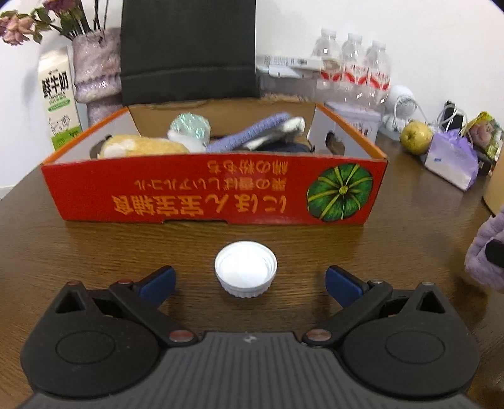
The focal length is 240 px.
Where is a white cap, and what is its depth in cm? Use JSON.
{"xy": [246, 269], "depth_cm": 15.0}
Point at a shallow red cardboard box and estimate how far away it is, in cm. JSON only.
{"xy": [214, 189], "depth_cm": 18.2}
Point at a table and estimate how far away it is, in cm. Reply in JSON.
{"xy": [94, 249], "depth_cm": 17.7}
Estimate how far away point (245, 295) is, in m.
0.15
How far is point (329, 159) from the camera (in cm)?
16.6
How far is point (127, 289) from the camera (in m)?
0.09
